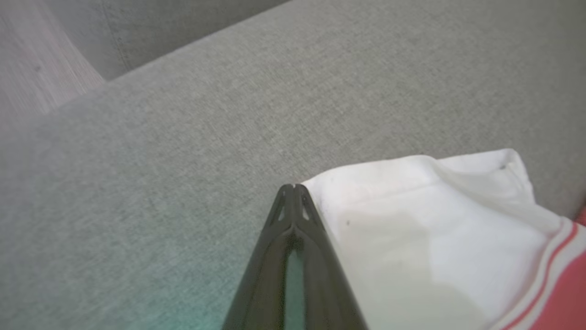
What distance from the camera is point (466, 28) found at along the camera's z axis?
148mm

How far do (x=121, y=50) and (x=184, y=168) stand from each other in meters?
0.169

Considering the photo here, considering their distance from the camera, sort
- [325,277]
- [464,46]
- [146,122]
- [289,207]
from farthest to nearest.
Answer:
[464,46] > [146,122] > [289,207] > [325,277]

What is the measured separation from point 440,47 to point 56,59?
0.658 m

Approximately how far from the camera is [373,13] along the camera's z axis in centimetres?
14.1

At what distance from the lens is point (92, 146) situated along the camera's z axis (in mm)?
101

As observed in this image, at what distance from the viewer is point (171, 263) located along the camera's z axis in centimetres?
9.2

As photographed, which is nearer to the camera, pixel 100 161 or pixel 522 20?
pixel 100 161

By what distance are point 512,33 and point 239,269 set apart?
247mm

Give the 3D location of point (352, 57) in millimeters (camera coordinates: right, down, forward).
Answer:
(34, -68, 128)

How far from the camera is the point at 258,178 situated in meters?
0.105

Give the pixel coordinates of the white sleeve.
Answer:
(435, 220)

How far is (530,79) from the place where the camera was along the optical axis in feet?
0.492

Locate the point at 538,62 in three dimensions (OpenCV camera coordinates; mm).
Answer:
(185, -84, 156)

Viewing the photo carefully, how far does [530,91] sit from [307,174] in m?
0.174

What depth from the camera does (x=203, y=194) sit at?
0.328ft

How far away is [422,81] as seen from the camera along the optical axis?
131mm

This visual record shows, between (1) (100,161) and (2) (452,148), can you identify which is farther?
(2) (452,148)
